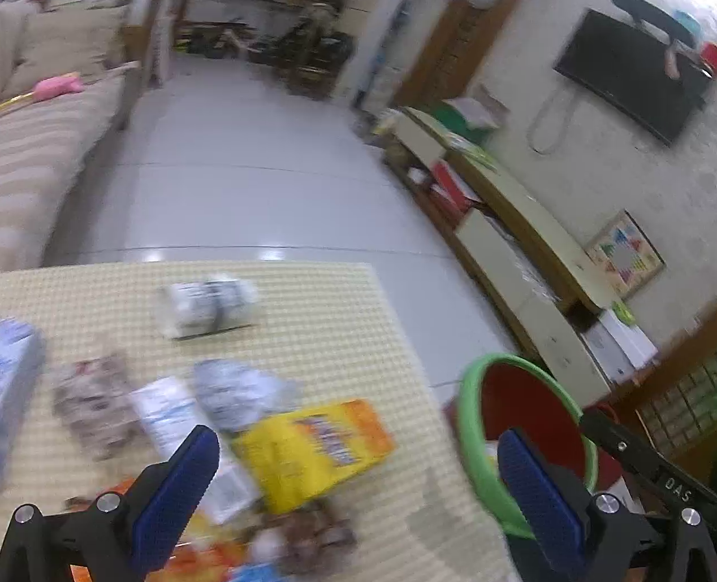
Let me know how far beyond the spot at pixel (630, 302) the spot at pixel (450, 104) sits along the viewing direction. (Unit: centimetres) Reply in plain English.
Answer: My estimate is 65.4 cm.
At what distance from the camera does the spot at pixel (633, 323) appear (centimetres)? Reply in plain English.
Answer: Depth: 102.9 cm.
I need to know if the spot at pixel (173, 213) is closer than 200 cm to the camera. Write 1 for yes and 0 for no.
Answer: 1
Estimate how far from the lens the spot at pixel (554, 262) is. (Unit: centimetres) Reply in plain English.
Answer: The depth is 113.9 cm.
Let me know the depth of the spot at pixel (401, 571). (Unit: centimetres) Reply in plain English.
Answer: Approximately 22.4 cm.
